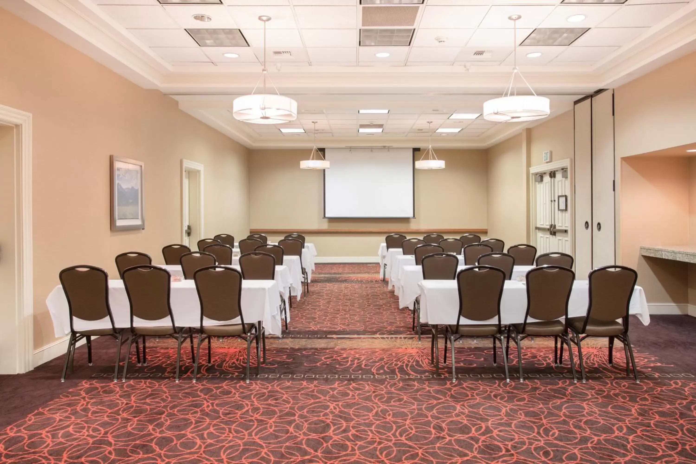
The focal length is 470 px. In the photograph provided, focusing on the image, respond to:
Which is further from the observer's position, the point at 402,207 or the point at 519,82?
the point at 402,207

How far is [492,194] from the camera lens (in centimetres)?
1387

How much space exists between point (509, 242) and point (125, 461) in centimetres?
1093

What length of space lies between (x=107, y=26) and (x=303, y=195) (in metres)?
9.16

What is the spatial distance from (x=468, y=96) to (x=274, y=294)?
5.22 m

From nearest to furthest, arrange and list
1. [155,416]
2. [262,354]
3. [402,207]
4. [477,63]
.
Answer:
[155,416], [262,354], [477,63], [402,207]

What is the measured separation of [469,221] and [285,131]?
623 cm

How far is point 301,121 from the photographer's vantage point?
11.1m

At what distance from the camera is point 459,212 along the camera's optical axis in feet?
47.6

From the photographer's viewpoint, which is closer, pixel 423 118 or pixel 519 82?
pixel 519 82

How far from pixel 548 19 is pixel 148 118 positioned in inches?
229

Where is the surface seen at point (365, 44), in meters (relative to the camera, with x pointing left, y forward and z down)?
(-0.24, 6.27, -2.50)

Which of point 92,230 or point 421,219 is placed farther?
point 421,219

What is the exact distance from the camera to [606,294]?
3980mm

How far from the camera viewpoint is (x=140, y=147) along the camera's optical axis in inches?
279

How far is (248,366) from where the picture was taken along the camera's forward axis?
13.4 ft

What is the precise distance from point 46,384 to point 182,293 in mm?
1416

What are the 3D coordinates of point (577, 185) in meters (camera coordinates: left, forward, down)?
(-4.05, 8.28, -0.81)

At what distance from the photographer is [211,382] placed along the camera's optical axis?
4.14 m

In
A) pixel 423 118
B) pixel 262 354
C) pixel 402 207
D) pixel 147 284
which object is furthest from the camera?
pixel 402 207

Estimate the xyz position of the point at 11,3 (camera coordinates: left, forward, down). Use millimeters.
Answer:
(3056, 4277, -2075)

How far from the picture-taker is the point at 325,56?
22.3ft

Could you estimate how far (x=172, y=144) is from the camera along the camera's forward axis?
27.0 ft
